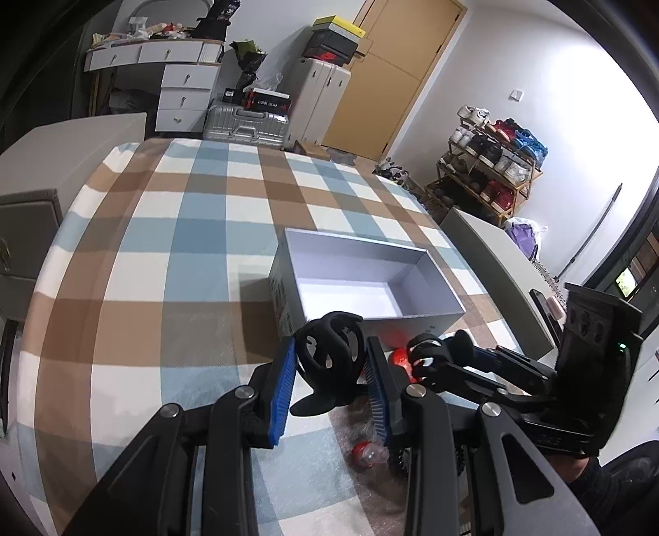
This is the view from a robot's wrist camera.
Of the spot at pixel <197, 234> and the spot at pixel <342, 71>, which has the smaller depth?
the spot at pixel <197, 234>
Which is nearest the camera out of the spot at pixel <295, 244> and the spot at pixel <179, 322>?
the spot at pixel <179, 322>
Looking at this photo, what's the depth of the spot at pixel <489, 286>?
about 0.475 m
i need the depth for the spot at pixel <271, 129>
about 1.213 m
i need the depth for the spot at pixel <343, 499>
about 0.136 m
